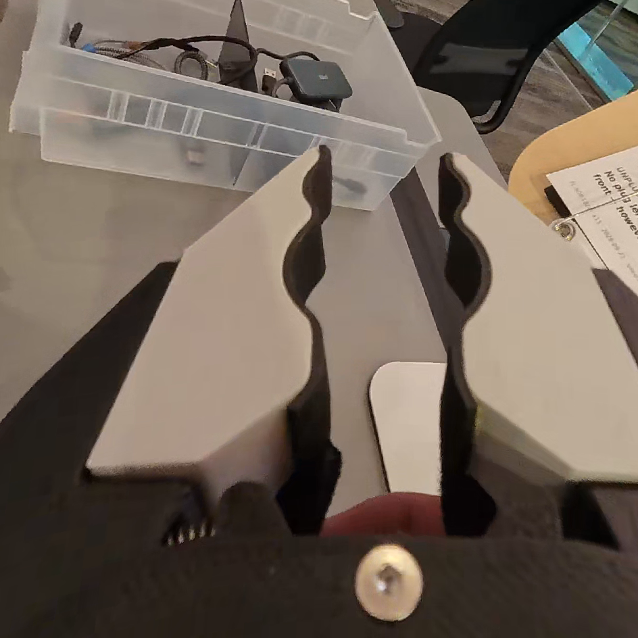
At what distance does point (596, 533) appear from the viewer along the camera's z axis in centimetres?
6.3

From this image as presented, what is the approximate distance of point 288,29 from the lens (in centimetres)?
51.2

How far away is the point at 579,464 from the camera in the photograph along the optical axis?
0.213 feet

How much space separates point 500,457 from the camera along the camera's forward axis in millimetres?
72

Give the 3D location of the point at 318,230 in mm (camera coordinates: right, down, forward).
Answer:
(0, -17, 103)

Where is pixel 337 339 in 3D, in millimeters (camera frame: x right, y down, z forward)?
(16, 11, 399)

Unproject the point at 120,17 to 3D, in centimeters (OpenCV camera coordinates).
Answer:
(-18.1, -27.9, 48.1)

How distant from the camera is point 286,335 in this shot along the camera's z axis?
83mm

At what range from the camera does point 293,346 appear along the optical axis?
0.082 metres

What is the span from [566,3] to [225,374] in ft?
4.626

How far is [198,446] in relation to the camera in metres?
0.072

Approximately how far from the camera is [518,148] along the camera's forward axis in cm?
233.3

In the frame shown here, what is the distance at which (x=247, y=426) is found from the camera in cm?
7.3
